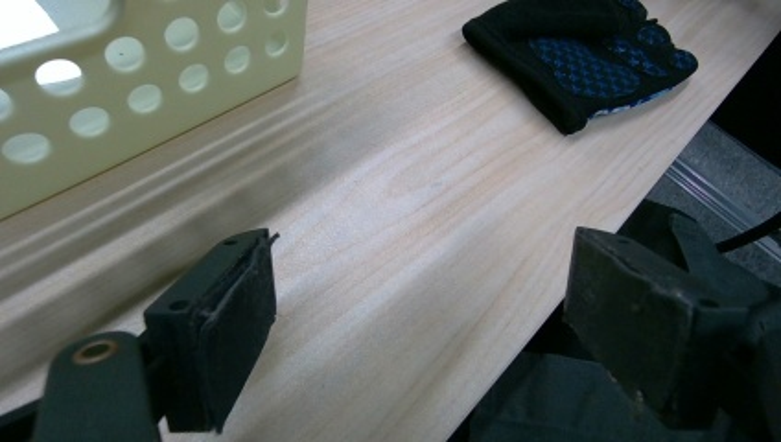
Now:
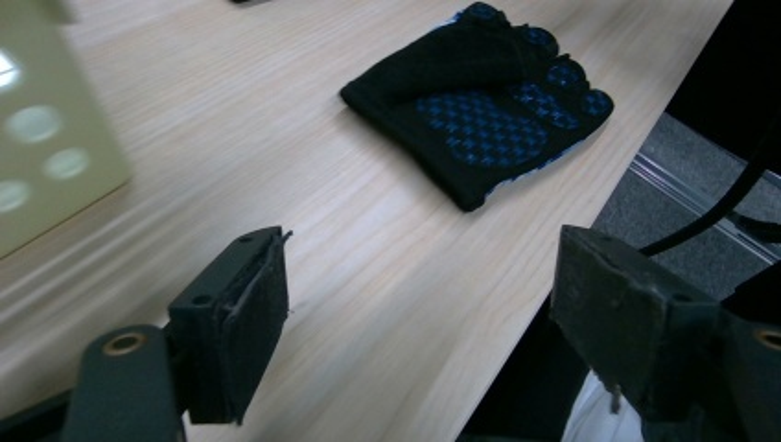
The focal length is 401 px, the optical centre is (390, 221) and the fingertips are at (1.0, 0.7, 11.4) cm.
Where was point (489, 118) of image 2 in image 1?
[588, 61]
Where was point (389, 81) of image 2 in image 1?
[507, 20]
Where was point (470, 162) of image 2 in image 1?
[574, 92]
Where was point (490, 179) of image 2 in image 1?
[593, 105]
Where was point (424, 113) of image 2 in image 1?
[535, 49]
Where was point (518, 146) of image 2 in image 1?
[615, 84]
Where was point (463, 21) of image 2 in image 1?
out of view
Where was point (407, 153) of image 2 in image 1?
[516, 84]
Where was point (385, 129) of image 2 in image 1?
[499, 62]
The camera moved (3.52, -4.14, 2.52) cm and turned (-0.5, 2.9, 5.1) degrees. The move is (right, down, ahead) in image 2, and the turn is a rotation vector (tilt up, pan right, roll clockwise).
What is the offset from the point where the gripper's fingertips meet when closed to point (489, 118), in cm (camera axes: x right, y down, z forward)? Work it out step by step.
In image 1: (588, 61)
Lens distortion: small
With the camera's turn undone = (588, 61) rotated by (0.5, -2.9, -5.1) degrees = (549, 45)
Parallax in y = 45 - 118 = -73 px
Pixels from centre = 45 - 221 = -176 px
Depth = (focal length * move down - pixels from centre * move ahead) / parallax = (401 * (-4.14) - (-176) * 2.52) / (-73) = (-1660.14 - (-443.52)) / (-73) = -1216.62 / (-73) = 16.7 cm
Right of the camera = (x - centre x) * depth / focal length = (489 - 390) * 16.7 / 401 = 4.1 cm
Down from the camera = (y - centre y) * depth / focal length = (118 - 221) * 16.7 / 401 = -4.3 cm
Offset = (right, down, depth) - fingertips = (4.1, -4.3, 16.7) - (1.0, 0.7, 11.4) = (3.1, -5.0, 5.3) cm
Between the fingers? no
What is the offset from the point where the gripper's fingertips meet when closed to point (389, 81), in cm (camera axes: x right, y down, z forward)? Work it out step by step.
In image 1: (507, 20)
Lens distortion: small
With the camera's turn undone = (507, 20) rotated by (0.5, -2.9, -5.1) degrees = (468, 9)
Parallax in x = 468 - 389 = 79 px
Pixels from centre = 468 - 390 = 78 px
Depth = (focal length * move right - pixels from centre * move ahead) / parallax = (401 * 3.52 - 78 * 2.52) / 79 = (1411.52 - 196.56) / 79 = 1214.96 / 79 = 15.4 cm
Right of the camera = (x - centre x) * depth / focal length = (389 - 390) * 15.4 / 401 = 0.0 cm
Down from the camera = (y - centre y) * depth / focal length = (81 - 221) * 15.4 / 401 = -5.4 cm
Offset = (right, down, depth) - fingertips = (0.0, -5.4, 15.4) - (1.0, 0.7, 11.4) = (-1.0, -6.1, 4.0) cm
Between the fingers? no
